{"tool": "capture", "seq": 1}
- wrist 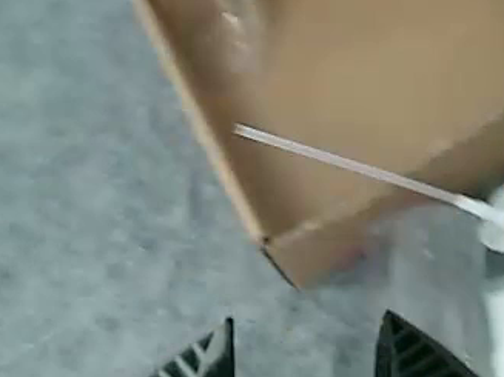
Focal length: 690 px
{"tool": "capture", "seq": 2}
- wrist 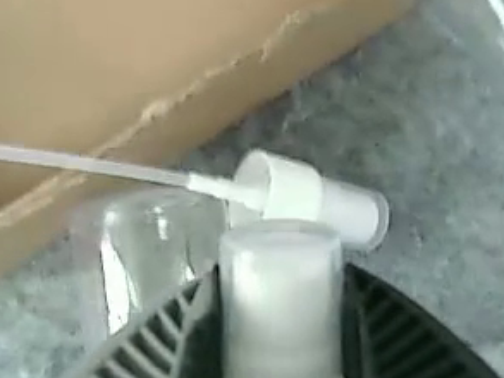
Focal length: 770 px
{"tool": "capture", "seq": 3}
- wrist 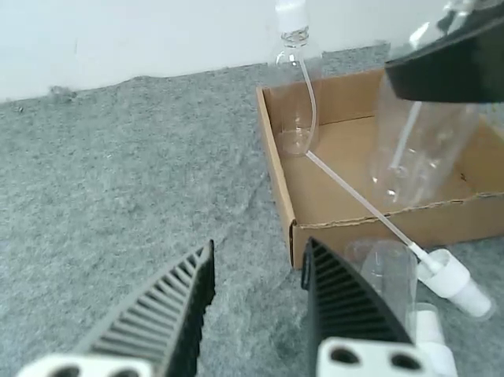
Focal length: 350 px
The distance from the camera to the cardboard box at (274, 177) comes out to ten inches.
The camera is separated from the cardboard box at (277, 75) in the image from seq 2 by eight inches.
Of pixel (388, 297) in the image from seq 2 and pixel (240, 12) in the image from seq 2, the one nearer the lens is pixel (388, 297) in the image from seq 2.
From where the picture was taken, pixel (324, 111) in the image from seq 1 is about twelve inches away.
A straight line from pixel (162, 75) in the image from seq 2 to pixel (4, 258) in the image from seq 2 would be three inches long.
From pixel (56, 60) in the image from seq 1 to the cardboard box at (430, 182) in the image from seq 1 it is nine inches.
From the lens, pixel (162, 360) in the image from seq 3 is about three inches away.
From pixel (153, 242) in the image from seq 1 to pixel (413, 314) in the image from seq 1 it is five inches.
